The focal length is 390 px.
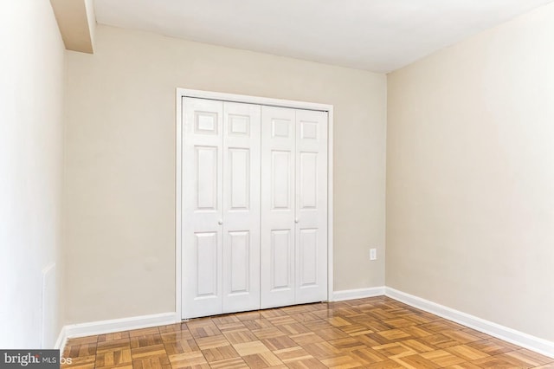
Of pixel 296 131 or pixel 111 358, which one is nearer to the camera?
pixel 111 358

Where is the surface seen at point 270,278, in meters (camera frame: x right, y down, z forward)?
(-0.06, 0.91, 3.79)

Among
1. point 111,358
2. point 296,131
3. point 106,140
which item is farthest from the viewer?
point 296,131

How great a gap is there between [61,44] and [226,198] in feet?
5.78

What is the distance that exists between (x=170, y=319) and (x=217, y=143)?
1.59 m

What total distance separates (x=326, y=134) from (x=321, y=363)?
227 centimetres

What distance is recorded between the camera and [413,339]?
2992mm

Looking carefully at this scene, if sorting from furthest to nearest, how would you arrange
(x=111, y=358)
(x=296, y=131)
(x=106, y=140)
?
(x=296, y=131) > (x=106, y=140) > (x=111, y=358)

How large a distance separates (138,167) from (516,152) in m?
2.98

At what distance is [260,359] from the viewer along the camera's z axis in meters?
2.63

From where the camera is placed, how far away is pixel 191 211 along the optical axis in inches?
136

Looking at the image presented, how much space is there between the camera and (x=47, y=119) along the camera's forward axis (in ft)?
7.40

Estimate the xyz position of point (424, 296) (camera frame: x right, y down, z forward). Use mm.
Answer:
(1430, 1086, 3783)

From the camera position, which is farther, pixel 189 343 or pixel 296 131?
pixel 296 131

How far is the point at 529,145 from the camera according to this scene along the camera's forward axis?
287cm

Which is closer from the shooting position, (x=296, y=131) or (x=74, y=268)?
(x=74, y=268)

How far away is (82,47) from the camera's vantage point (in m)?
3.00

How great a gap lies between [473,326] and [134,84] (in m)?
3.47

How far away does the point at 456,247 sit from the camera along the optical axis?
3453 mm

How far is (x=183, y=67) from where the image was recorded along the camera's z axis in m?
3.45

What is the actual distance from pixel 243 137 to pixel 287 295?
161 cm

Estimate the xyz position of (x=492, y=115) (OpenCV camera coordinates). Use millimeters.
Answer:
(1734, -555, 3148)

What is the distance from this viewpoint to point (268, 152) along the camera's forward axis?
12.4 ft
